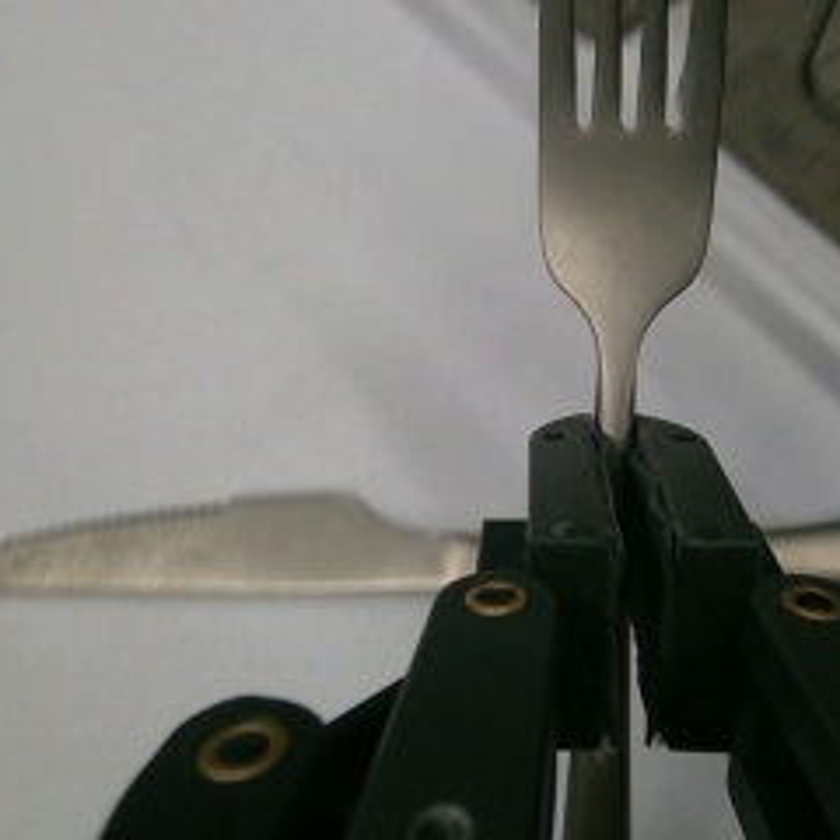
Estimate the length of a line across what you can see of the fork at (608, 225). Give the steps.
True size ≈ 2.1 cm
Edges: (540, 225), (708, 225)
Size in pixels = 708 − 540 = 168 px
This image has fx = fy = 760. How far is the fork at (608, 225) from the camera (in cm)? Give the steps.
Depth = focal length × true size / size in pixels = 760 × 2.1 / 168 = 9.5 cm
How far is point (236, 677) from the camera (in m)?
0.150
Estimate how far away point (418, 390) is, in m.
0.173
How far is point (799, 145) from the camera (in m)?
0.174
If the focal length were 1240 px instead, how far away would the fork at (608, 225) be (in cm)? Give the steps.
Depth = focal length × true size / size in pixels = 1240 × 2.1 / 168 = 15.5 cm
